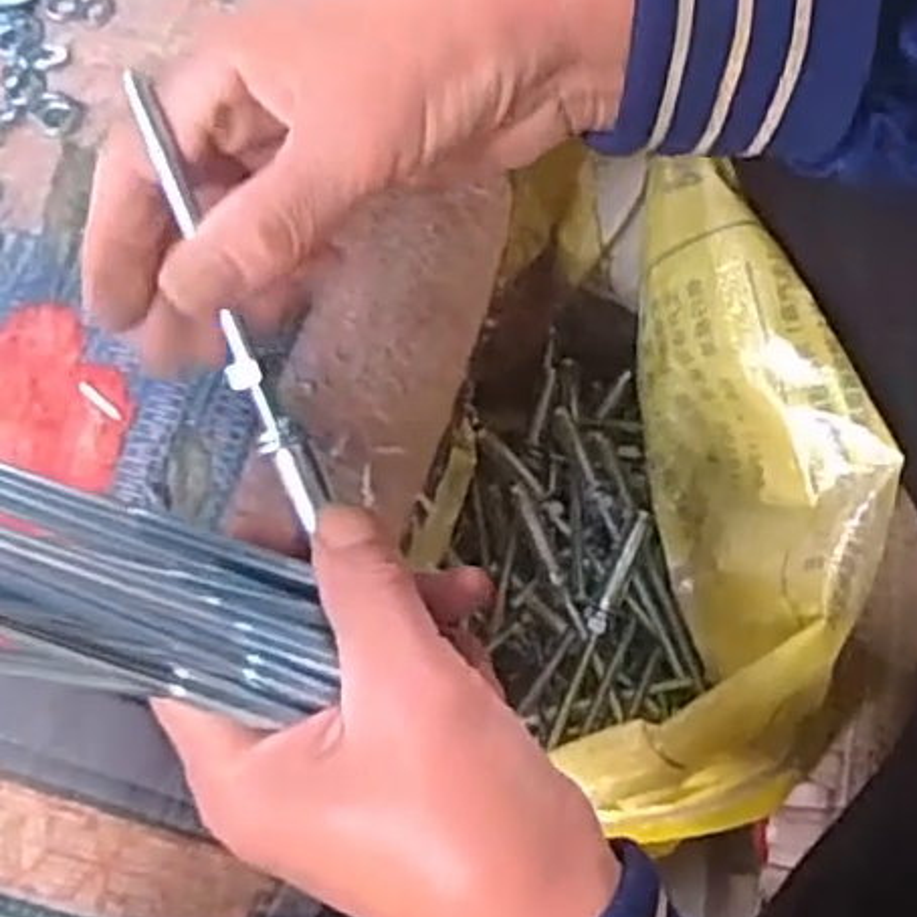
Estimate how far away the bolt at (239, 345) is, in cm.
28.7
